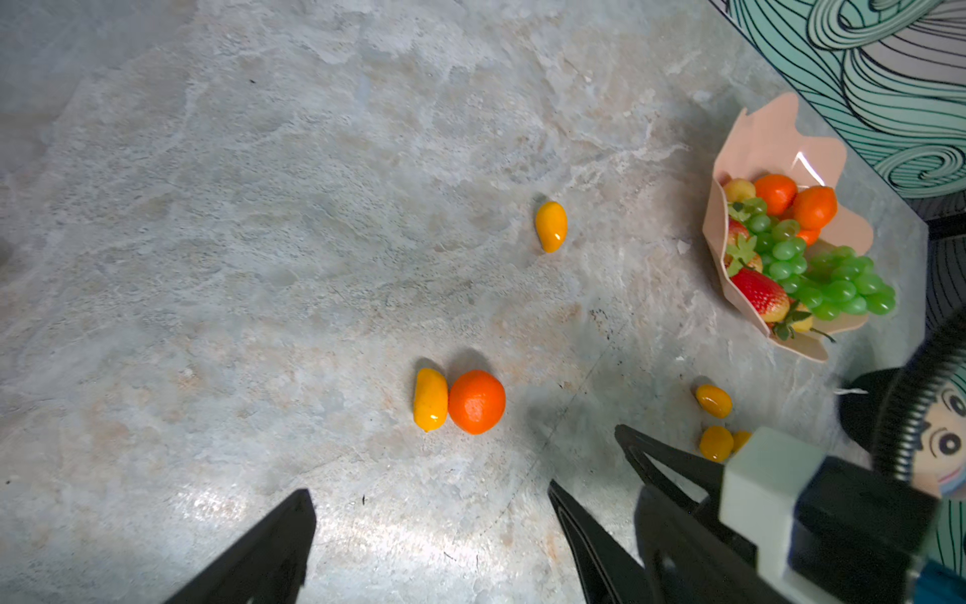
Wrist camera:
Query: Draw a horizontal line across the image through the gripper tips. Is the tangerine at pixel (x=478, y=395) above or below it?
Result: Above.
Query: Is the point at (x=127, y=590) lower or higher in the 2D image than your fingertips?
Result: Lower.
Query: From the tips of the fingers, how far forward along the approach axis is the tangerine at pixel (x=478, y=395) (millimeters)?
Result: 121 millimeters.
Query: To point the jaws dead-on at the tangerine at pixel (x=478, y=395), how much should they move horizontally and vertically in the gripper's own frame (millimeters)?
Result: Right: 2 millimeters, then down: 67 millimeters.
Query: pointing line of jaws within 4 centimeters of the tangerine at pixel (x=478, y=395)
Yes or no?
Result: No.
